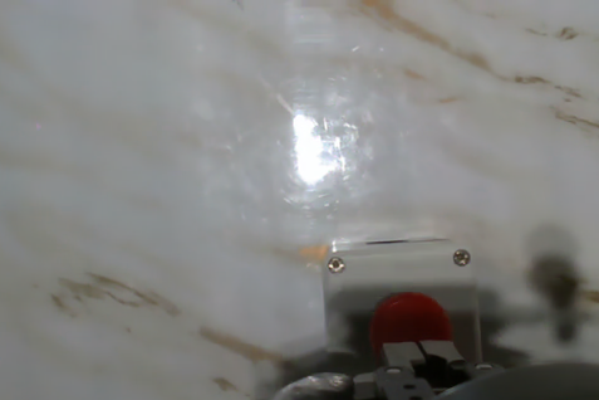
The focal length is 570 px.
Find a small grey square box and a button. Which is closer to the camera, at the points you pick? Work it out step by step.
Small grey square box: pixel (398, 269), depth: about 26.6 cm
Button: pixel (410, 318), depth: about 23.8 cm
Compare the depths: 23.8 < 26.6
Closer: button
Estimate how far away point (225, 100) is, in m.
0.33
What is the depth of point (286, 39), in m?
0.33
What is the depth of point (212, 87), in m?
0.33
